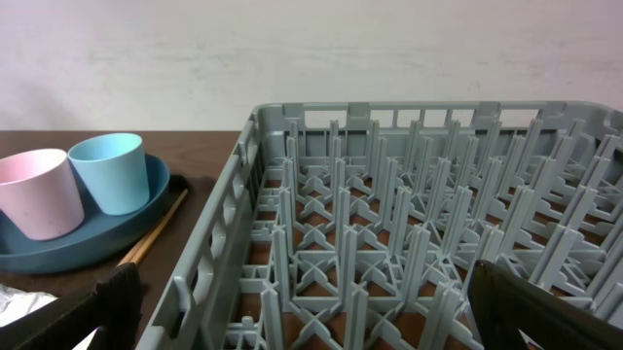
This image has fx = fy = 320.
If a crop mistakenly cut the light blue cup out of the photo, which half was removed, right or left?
left
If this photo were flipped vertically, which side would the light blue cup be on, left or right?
left
